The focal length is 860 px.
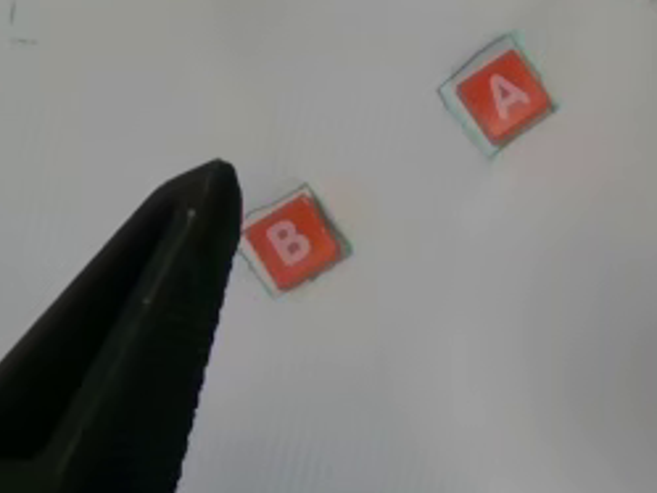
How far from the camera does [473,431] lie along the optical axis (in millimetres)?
365

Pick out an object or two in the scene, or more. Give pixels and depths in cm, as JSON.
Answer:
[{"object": "block", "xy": [505, 98], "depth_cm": 35.7}]

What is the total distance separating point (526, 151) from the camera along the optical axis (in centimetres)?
37.0

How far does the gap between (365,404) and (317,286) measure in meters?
0.055

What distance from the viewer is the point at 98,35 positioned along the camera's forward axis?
1.270 ft

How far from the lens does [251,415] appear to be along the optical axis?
14.70 inches

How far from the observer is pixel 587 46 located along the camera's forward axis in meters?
0.370

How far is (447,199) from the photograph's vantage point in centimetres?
37.2

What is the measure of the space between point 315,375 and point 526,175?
126mm

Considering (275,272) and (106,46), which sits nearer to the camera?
(275,272)

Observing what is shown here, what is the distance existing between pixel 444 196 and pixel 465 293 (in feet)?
0.143

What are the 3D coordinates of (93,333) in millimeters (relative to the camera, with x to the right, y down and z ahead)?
(-25, 10, 102)

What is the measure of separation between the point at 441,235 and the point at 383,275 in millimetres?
30

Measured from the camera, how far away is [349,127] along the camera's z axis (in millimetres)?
377

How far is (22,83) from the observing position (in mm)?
389

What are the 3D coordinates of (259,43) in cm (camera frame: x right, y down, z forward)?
(-2.8, -8.9, 38.2)
